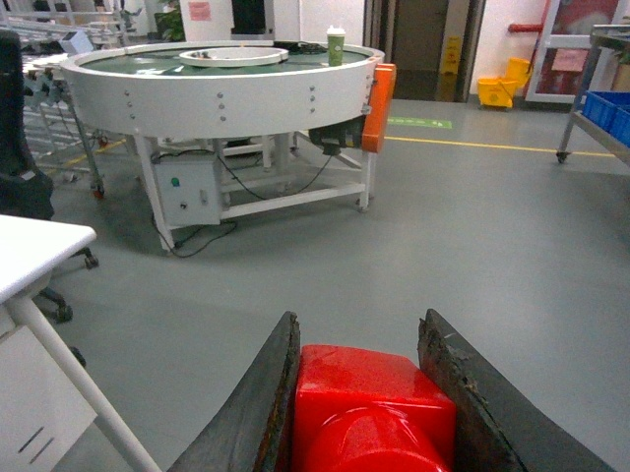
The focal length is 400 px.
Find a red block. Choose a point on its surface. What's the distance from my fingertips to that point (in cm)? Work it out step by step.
Where the fingertips would meet: pixel (355, 335), depth ≈ 10.1 cm
Red block: pixel (370, 413), depth ≈ 7.2 cm
Ahead = object depth − fingertip depth = 7.2 − 10.1 = -2.9 cm
Right of the fingertips ≈ 0.0 cm
Down from the fingertips ≈ 0.8 cm
Total distance = √(ahead² + right² + down²) = √((-2.9)² + 0.0² + 0.8²) = 3.0 cm
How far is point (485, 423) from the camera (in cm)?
6.8
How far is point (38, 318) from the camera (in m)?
0.752
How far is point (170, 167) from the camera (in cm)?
175.5
